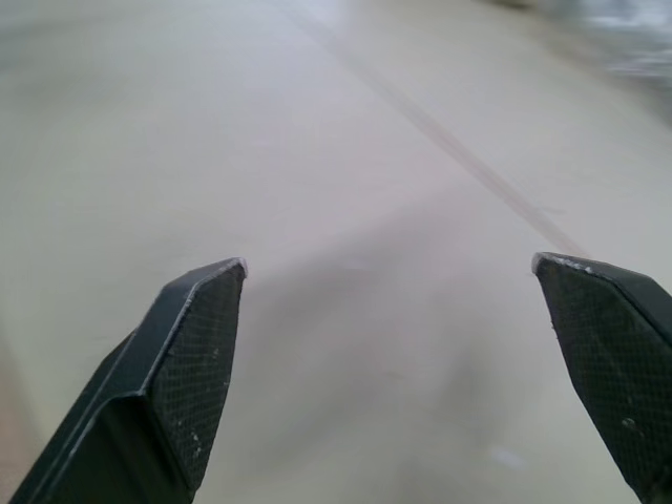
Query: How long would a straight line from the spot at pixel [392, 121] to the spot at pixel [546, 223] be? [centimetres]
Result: around 10 cm
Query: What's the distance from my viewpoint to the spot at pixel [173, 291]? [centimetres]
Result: around 7 cm
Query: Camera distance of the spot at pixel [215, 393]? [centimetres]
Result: around 8 cm
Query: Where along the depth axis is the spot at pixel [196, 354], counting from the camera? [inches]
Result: around 3 in
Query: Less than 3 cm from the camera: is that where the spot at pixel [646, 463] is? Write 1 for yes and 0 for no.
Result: 0
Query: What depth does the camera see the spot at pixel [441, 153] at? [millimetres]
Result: around 229 mm
